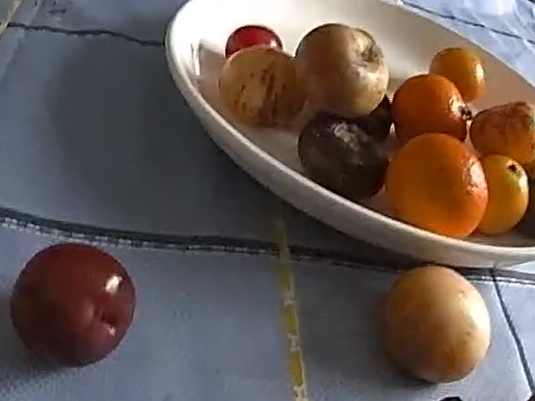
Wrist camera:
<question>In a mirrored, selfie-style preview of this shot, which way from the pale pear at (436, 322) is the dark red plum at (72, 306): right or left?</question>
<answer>right</answer>
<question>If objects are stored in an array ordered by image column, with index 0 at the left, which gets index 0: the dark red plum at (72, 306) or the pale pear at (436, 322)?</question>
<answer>the dark red plum</answer>
